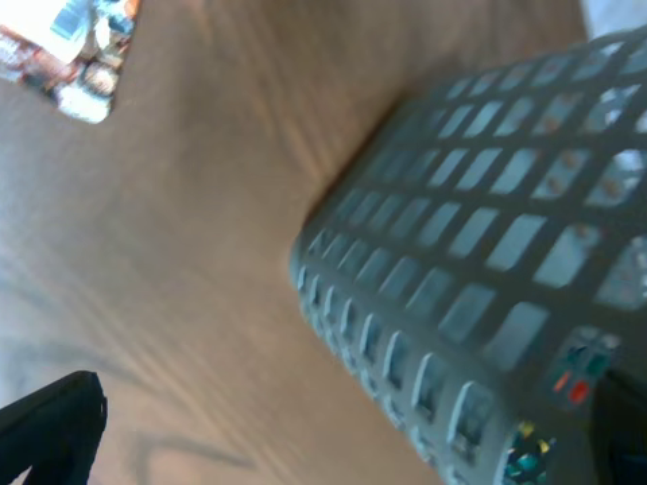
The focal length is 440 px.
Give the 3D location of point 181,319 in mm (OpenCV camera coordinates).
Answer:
(-102, 56, 311)

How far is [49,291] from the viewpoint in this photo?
0.26m

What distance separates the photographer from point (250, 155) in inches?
12.12

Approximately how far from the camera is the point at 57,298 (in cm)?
26.7

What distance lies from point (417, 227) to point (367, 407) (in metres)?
0.26

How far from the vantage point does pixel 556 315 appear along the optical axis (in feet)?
0.45

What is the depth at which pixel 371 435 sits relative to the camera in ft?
1.45

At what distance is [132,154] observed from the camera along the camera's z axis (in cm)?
26.9

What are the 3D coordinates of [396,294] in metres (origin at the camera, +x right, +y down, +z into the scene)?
(0.034, 0.024, 0.205)

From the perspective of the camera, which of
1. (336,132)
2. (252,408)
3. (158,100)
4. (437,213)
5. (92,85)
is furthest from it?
(252,408)

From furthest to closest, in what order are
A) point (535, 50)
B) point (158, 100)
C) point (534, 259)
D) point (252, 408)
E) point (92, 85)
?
1. point (535, 50)
2. point (252, 408)
3. point (158, 100)
4. point (92, 85)
5. point (534, 259)

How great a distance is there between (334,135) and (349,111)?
0.074 feet

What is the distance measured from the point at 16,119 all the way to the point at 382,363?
9.20 inches

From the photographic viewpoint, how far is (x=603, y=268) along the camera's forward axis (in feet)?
0.44

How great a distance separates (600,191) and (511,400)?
0.264 ft

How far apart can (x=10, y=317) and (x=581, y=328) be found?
0.29 meters

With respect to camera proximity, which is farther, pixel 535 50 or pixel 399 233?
pixel 535 50

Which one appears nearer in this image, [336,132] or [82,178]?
[82,178]

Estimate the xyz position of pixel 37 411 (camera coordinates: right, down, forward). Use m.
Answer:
(-0.050, 0.030, 0.075)

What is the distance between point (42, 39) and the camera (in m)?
0.22

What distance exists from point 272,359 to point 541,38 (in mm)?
394

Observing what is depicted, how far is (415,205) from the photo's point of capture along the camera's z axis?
0.801 ft

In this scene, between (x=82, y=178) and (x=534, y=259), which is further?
(x=82, y=178)
